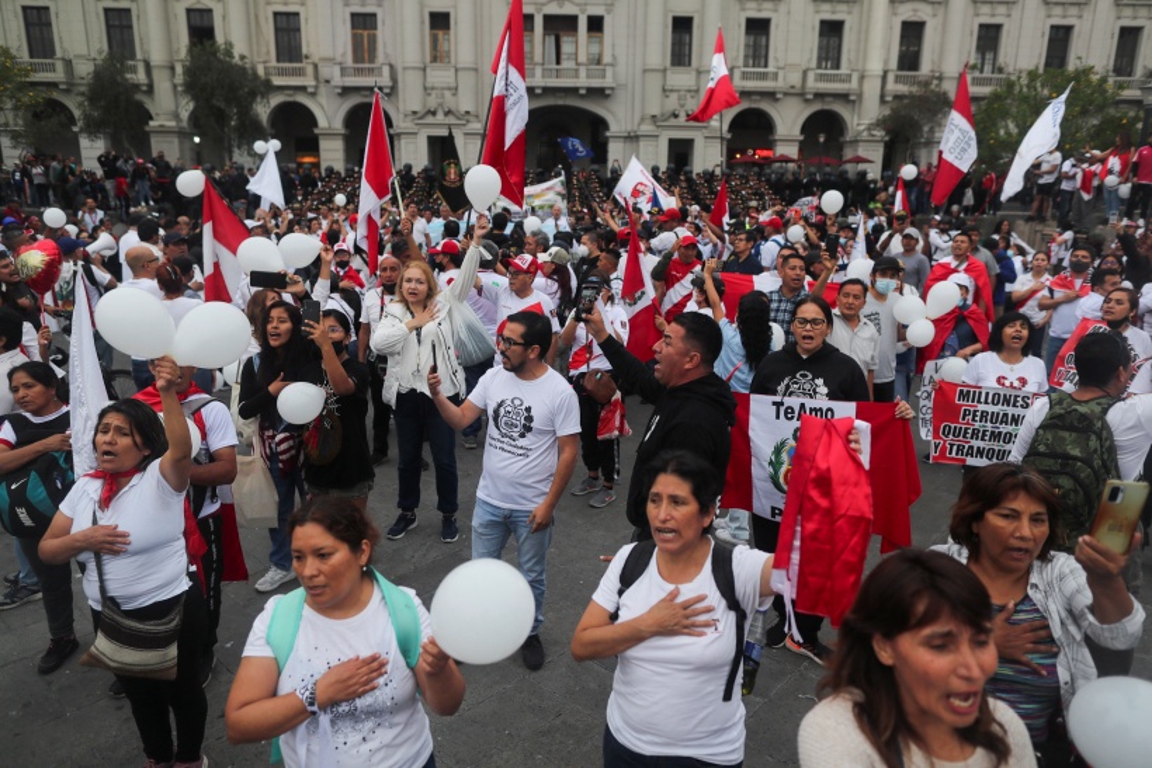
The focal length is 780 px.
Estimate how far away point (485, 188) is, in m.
5.289
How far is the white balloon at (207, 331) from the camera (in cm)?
297.1
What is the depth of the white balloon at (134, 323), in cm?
278.5
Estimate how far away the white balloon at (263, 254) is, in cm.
489.5
